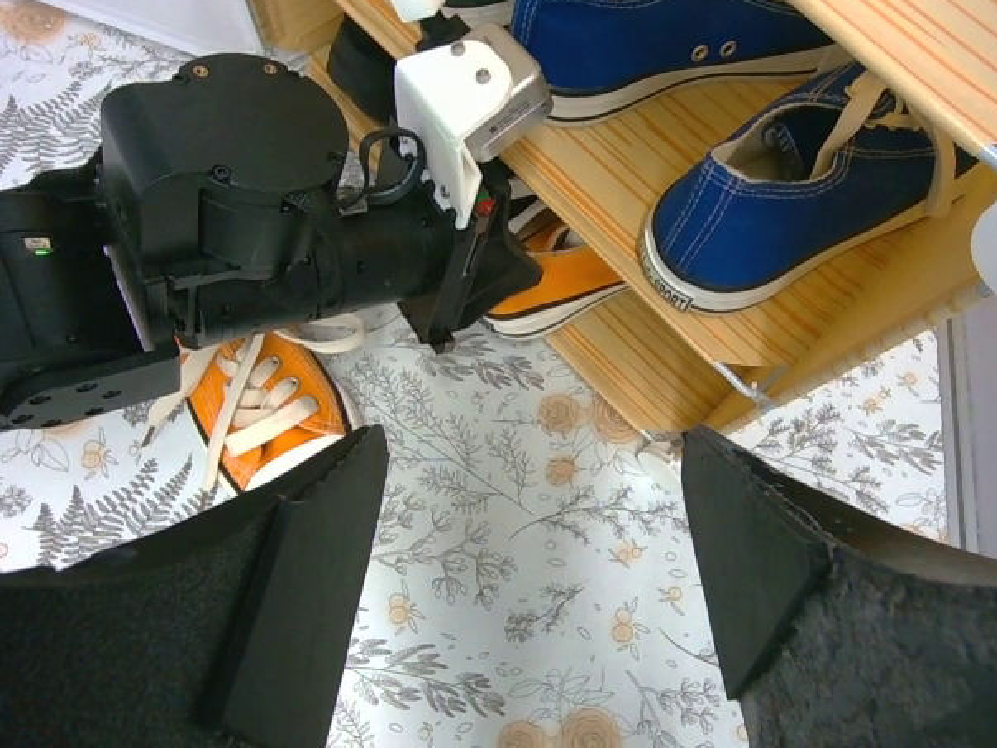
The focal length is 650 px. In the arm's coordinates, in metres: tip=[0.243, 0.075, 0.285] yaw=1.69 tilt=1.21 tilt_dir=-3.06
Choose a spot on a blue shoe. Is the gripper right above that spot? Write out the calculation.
Blue shoe: pixel (835, 167)
Spot straight below the gripper: (488, 533)
Offset right in the image ≈ 0.136 m
Offset up in the image ≈ 0.135 m
Image right, in the arm's axes = (cos(yaw), sin(yaw)) = (cos(1.69), sin(1.69)) = (-0.119, 0.993)
Image up, in the arm's axes = (-sin(yaw), cos(yaw)) = (-0.993, -0.119)
Move = offset right · image right + offset up · image up = 0.136 · (-0.119, 0.993) + 0.135 · (-0.993, -0.119) = (-0.150, 0.119) m
New position = tip + move = (0.243, 0.075) + (-0.150, 0.119) = (0.093, 0.194) m
Length of the move = √((-0.150)² + 0.119²) = 0.191 m
Lined up (within 0.02 m)? 0.191 ≥ 0.02, so no
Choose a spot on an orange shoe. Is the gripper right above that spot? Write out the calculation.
Orange shoe: pixel (262, 396)
Spot straight below the gripper: (488, 533)
Offset right in the image ≈ -0.134 m
Offset up in the image ≈ 0.070 m
Image right, in the arm's axes = (cos(yaw), sin(yaw)) = (cos(1.69), sin(1.69)) = (-0.119, 0.993)
Image up, in the arm's axes = (-sin(yaw), cos(yaw)) = (-0.993, -0.119)
Move = offset right · image right + offset up · image up = -0.134 · (-0.119, 0.993) + 0.070 · (-0.993, -0.119) = (-0.054, -0.141) m
New position = tip + move = (0.243, 0.075) + (-0.054, -0.141) = (0.189, -0.066) m
Length of the move = √((-0.054)² + (-0.141)²) = 0.151 m
Lined up (within 0.02 m)? 0.151 ≥ 0.02, so no
